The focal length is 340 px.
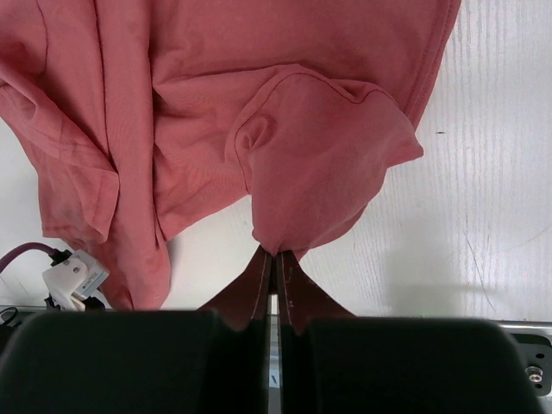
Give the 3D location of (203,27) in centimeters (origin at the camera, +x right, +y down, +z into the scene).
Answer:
(-5.6, -13.9, 25.2)

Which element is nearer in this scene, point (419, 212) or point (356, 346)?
point (356, 346)

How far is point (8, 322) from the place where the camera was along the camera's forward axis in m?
0.565

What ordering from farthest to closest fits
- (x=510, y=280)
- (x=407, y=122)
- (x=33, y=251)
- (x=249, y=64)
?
(x=33, y=251)
(x=510, y=280)
(x=249, y=64)
(x=407, y=122)

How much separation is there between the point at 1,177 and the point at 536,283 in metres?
0.589

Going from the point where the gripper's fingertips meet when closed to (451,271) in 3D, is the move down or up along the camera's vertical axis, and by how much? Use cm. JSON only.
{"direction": "down", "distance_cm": 3.4}

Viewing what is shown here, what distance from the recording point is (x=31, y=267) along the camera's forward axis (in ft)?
1.660

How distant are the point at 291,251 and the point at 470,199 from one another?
0.189 m

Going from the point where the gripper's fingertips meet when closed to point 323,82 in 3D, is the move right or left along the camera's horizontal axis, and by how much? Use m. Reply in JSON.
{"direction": "right", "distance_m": 0.032}

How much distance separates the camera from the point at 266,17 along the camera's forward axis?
23.4 cm

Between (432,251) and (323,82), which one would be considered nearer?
(323,82)

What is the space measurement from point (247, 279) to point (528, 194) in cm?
23.7

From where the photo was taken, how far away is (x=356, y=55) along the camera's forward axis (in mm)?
225

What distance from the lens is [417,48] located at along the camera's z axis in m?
0.212

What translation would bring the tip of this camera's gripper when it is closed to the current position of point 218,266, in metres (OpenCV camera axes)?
(-0.064, 0.043, 0.225)

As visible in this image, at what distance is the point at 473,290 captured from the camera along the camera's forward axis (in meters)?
0.291

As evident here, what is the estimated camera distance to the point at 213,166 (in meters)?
0.287

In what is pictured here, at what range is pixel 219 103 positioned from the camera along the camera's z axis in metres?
0.259

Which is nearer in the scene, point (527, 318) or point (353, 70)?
point (353, 70)

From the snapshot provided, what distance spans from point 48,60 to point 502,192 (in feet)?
1.267

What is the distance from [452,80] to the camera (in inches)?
8.66

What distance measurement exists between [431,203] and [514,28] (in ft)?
0.407

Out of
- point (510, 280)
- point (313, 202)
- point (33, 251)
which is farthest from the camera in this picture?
point (33, 251)

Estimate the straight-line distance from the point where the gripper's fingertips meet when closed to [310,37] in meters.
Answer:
0.159

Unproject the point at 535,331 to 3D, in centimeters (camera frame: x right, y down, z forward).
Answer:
(22.6, 10.5, 29.2)

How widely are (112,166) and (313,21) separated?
22.0 centimetres

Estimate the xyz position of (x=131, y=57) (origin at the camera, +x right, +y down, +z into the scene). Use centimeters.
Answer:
(-10.8, -11.5, 24.8)
